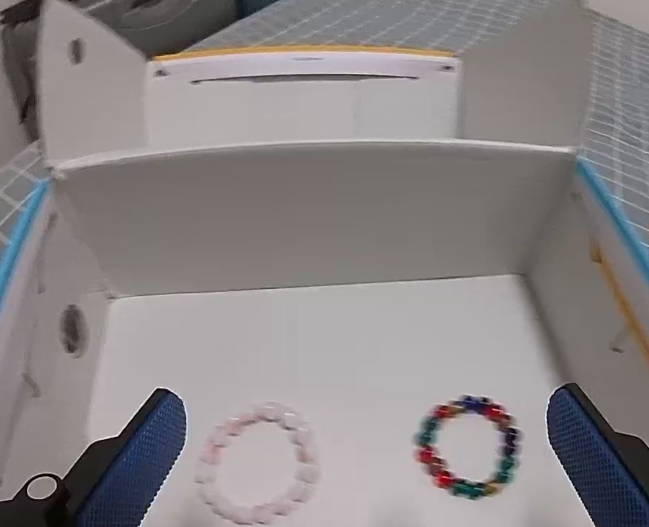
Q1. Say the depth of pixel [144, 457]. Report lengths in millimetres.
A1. Depth: 88 millimetres.

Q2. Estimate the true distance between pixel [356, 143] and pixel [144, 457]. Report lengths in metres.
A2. About 0.199 metres apart.

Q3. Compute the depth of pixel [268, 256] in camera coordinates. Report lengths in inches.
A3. Looks like 11.9 inches.

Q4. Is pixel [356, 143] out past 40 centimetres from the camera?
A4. Nope.

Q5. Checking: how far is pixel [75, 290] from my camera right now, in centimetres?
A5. It's 26.2 centimetres away.

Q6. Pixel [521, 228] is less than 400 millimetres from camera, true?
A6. Yep.

